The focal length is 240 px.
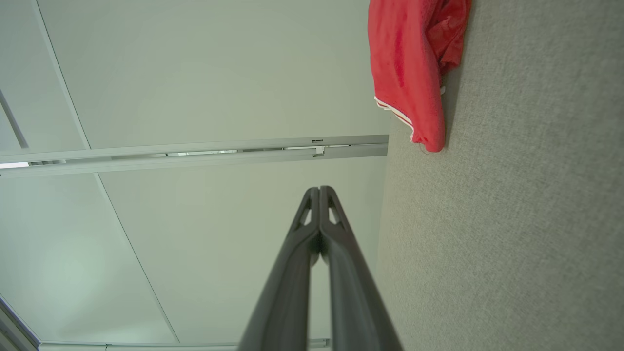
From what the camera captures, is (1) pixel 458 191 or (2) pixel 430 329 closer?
(1) pixel 458 191

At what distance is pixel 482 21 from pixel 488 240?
0.144m

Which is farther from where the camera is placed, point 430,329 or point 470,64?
point 430,329

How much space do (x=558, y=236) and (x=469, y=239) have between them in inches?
2.73

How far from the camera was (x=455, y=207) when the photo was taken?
19.8 centimetres

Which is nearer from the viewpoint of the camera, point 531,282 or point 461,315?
point 531,282

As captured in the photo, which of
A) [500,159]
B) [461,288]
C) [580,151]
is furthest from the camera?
[461,288]

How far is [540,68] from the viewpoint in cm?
11.5

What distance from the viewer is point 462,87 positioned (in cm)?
17.2

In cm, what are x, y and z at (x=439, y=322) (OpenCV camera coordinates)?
(13.3, 15.6, 24.5)

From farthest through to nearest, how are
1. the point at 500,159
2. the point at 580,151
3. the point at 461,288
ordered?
the point at 461,288, the point at 500,159, the point at 580,151

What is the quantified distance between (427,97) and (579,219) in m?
0.119

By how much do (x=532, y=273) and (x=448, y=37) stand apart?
160 mm

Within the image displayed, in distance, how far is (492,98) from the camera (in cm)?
14.7

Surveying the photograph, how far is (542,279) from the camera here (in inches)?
5.08

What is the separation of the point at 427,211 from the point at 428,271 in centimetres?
6.8

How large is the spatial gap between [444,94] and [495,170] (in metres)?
0.075

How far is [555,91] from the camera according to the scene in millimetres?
110

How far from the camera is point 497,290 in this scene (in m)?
0.162

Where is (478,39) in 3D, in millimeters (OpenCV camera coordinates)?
(107, -85, 150)

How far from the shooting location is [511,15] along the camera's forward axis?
125 mm

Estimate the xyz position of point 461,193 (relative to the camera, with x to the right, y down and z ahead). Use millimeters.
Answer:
(118, 16, 188)

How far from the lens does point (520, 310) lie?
0.145 meters
